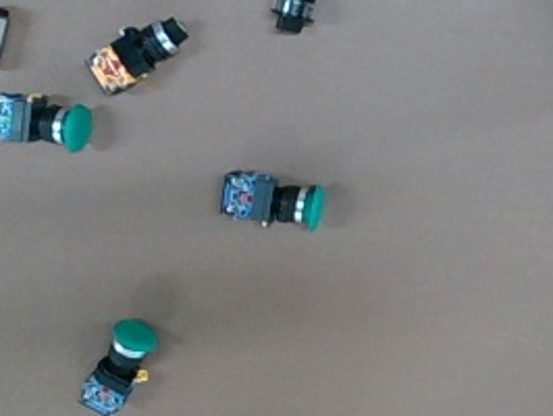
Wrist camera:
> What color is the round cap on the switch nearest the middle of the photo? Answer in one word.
Green
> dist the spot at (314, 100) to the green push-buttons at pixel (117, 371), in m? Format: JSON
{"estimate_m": 0.279}
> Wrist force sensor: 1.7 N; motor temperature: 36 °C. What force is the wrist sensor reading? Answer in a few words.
1.7 N
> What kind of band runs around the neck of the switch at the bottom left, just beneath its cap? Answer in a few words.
A shiny silver band
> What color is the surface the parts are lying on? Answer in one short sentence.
The surface is greyish-brown.
